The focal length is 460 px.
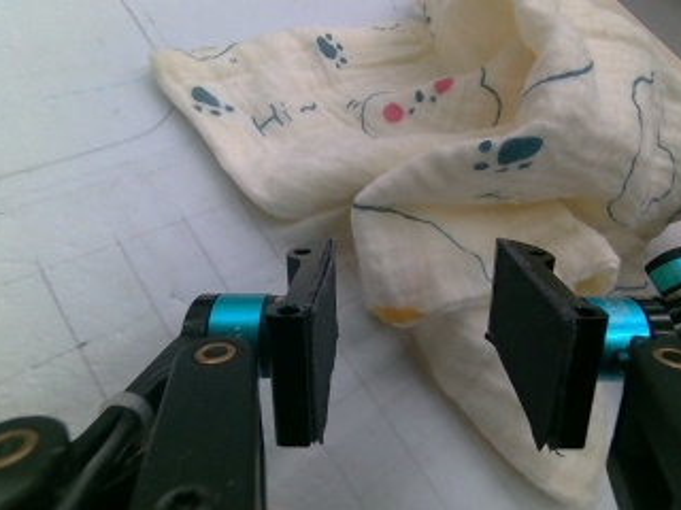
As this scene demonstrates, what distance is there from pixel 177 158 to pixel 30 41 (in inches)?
2.56

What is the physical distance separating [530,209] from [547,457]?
0.077 m

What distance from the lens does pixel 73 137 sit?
15.0 centimetres

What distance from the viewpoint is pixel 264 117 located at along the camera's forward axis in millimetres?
179

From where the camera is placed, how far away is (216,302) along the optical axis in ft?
0.275

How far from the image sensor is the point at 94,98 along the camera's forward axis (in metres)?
0.159

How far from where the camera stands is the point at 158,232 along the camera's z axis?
0.142 metres

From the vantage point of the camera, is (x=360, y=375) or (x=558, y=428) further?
(x=360, y=375)

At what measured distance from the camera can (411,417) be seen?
138 millimetres

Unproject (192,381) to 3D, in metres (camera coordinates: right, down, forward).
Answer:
(-0.020, 0.017, 0.064)

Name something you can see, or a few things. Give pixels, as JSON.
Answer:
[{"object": "cloth", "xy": [513, 137]}]

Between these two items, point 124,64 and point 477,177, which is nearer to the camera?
point 477,177

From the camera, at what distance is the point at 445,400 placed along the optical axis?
14.4cm

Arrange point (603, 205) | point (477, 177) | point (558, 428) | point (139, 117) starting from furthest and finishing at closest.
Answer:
point (139, 117), point (603, 205), point (477, 177), point (558, 428)

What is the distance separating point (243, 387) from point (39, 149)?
12.3 cm

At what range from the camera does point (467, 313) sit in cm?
11.8

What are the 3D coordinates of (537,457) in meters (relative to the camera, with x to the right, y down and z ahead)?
(0.060, 0.062, 0.136)

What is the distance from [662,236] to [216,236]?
215 mm
